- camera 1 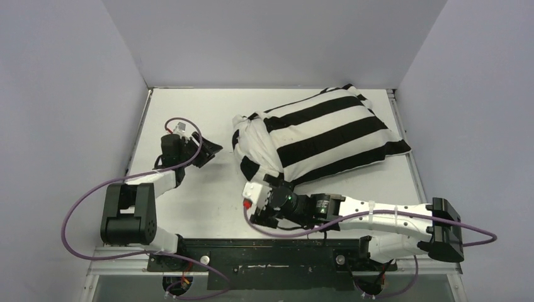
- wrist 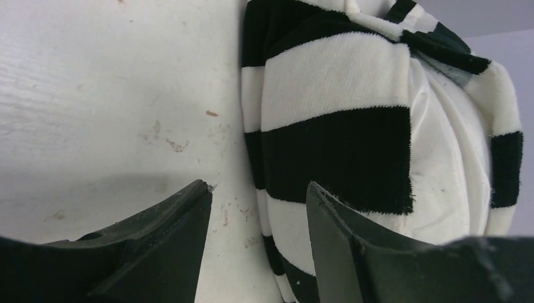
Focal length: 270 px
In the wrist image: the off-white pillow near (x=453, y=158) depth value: 19.9 cm
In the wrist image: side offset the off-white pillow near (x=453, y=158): 14.3 cm right
